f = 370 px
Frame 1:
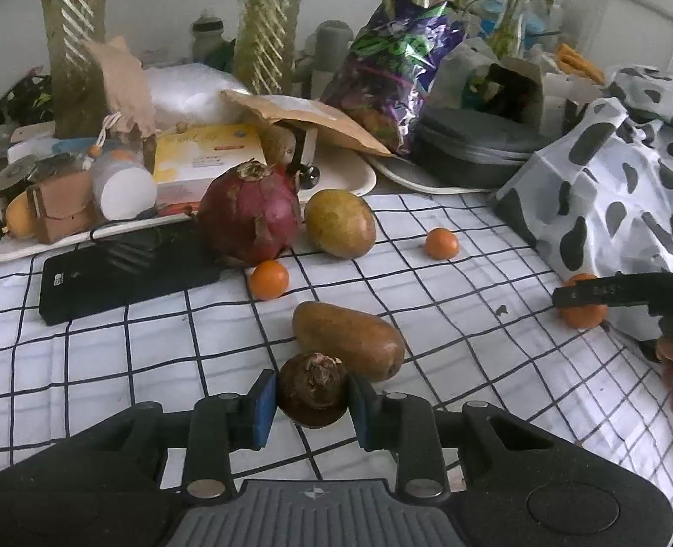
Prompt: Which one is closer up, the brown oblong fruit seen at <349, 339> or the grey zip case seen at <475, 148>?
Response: The brown oblong fruit

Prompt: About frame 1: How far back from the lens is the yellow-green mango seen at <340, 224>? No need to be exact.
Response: 283 mm

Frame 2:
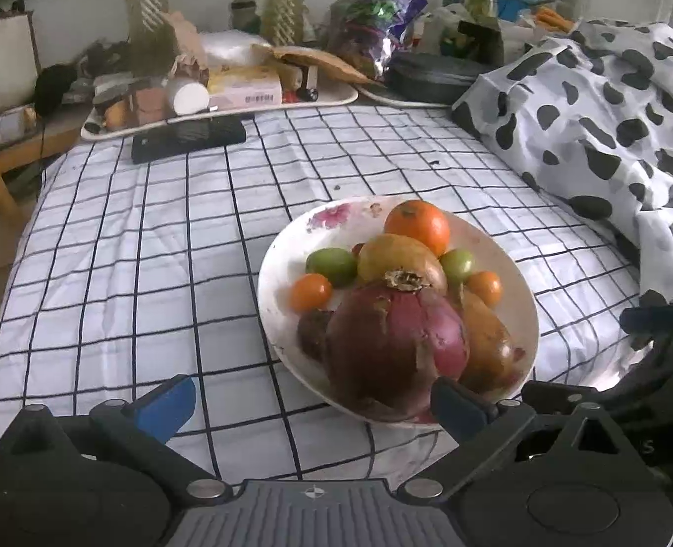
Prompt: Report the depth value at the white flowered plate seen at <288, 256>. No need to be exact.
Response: 271 mm

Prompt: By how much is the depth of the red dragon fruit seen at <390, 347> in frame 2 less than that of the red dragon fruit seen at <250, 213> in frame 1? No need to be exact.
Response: 79 mm

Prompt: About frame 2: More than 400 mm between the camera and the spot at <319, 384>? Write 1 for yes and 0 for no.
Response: 0

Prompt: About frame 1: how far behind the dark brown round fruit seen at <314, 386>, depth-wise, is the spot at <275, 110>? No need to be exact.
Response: 166 mm

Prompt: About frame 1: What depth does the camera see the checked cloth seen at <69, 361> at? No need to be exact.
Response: 193 mm

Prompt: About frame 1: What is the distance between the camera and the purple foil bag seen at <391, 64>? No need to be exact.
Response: 378 mm

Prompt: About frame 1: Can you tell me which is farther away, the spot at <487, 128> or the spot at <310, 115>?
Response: The spot at <487, 128>

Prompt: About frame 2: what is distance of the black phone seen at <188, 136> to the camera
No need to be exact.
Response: 413 mm

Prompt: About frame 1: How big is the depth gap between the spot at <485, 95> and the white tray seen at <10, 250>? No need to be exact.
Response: 293 mm

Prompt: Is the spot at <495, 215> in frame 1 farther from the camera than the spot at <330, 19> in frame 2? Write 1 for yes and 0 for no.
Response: 0

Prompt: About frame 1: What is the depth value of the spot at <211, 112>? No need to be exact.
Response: 363 mm

